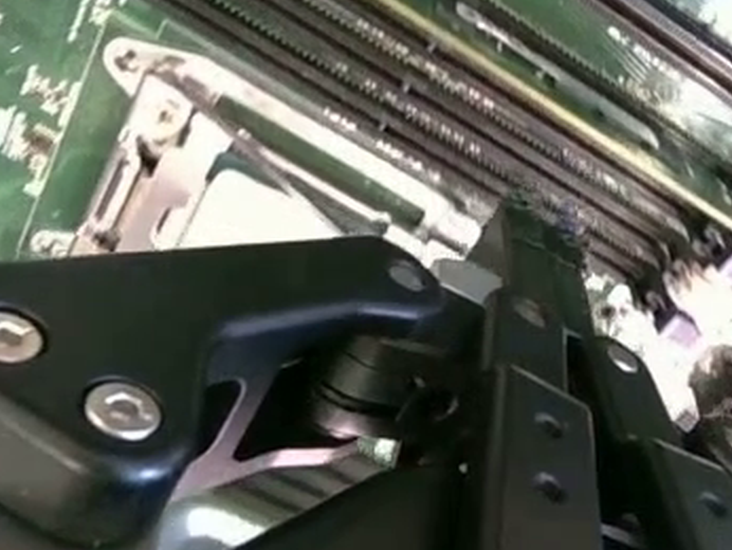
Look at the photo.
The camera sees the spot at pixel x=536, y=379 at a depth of ten centimetres.
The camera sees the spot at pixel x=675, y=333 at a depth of eighteen centimetres.
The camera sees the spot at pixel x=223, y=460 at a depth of ten centimetres.
